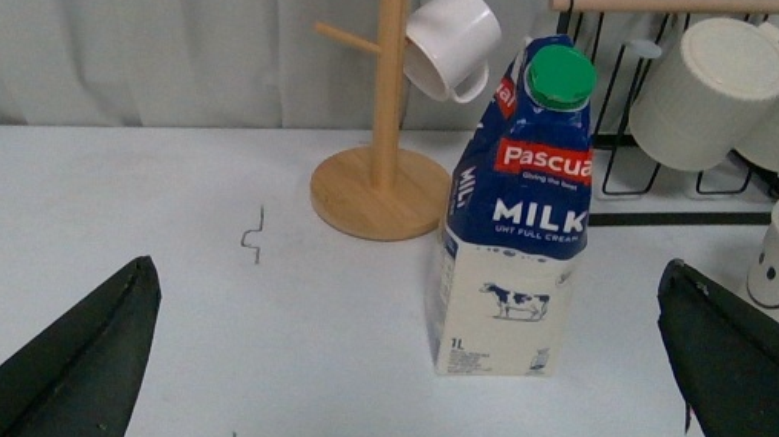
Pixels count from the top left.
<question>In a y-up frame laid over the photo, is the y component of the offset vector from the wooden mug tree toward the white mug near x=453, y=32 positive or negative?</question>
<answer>positive</answer>
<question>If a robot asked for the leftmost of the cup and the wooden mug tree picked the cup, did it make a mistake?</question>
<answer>yes</answer>
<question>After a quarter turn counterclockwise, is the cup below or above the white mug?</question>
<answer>above</answer>
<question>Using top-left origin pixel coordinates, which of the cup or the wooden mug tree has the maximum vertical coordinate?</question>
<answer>the wooden mug tree</answer>
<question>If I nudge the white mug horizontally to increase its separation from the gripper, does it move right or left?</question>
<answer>right</answer>
